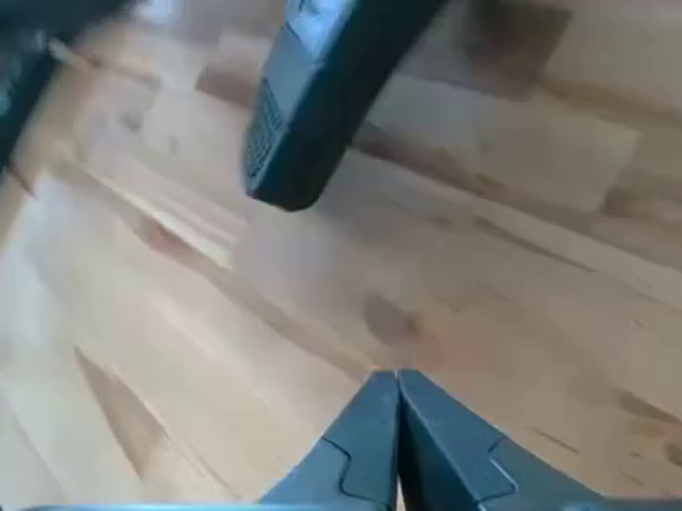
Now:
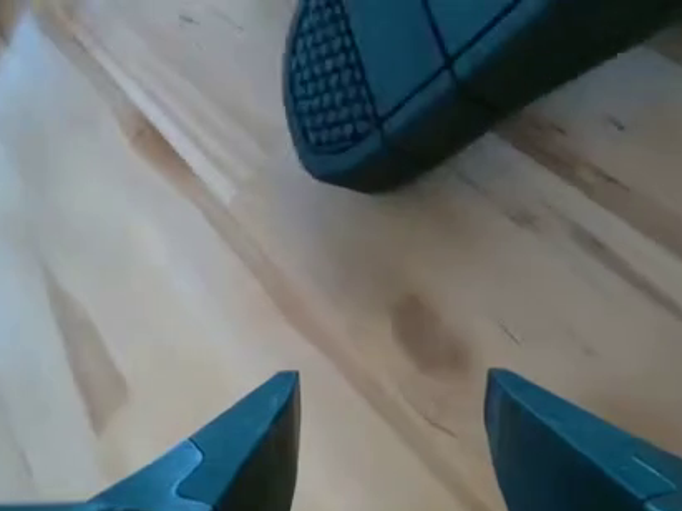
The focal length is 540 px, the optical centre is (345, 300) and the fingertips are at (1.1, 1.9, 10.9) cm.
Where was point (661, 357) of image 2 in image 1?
[549, 288]
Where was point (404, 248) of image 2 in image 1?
[359, 260]
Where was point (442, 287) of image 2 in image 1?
[389, 280]
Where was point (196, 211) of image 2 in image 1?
[203, 279]
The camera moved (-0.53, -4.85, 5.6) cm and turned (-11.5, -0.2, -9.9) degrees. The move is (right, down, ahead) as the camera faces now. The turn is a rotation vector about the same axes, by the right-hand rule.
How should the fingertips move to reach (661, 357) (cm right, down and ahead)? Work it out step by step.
Match in image 1: (549, 288)
Lens distortion: small
Without the rotation = (549, 288) rotated by (11.5, 0.2, 9.9) degrees = (563, 215)
Disparity in y = 215 - 357 = -142 px
Pixels from centre = 215 - 300 = -85 px
Depth = (focal length * move down - pixels from centre * move ahead) / disparity = (540 * (-4.85) - (-85) * 5.6) / (-142) = (-2619 - (-476)) / (-142) = -2143 / (-142) = 15.1 cm
Right of the camera = (x - centre x) * depth / focal length = (661 - 345) * 15.1 / 540 = 8.8 cm
Down from the camera = (y - centre y) * depth / focal length = (357 - 300) * 15.1 / 540 = 1.6 cm
Offset = (right, down, depth) - fingertips = (8.8, 1.6, 15.1) - (1.1, 1.9, 10.9) = (7.7, -0.3, 4.2) cm
Would the fingertips close on that exact spot? no
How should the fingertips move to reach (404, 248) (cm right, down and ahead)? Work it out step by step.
Match in image 1: (359, 260)
Lens distortion: small
Without the rotation = (359, 260) rotated by (11.5, 0.2, 9.9) degrees = (378, 152)
Disparity in y = 152 - 248 = -96 px
Pixels from centre = 152 - 300 = -148 px
Depth = (focal length * move down - pixels from centre * move ahead) / disparity = (540 * (-4.85) - (-148) * 5.6) / (-96) = (-2619 - (-828.8)) / (-96) = -1790.2 / (-96) = 18.6 cm
Right of the camera = (x - centre x) * depth / focal length = (404 - 345) * 18.6 / 540 = 2.0 cm
Down from the camera = (y - centre y) * depth / focal length = (248 - 300) * 18.6 / 540 = -1.8 cm
Offset = (right, down, depth) - fingertips = (2.0, -1.8, 18.6) - (1.1, 1.9, 10.9) = (0.9, -3.7, 7.7) cm
Would the fingertips close on that exact spot? no
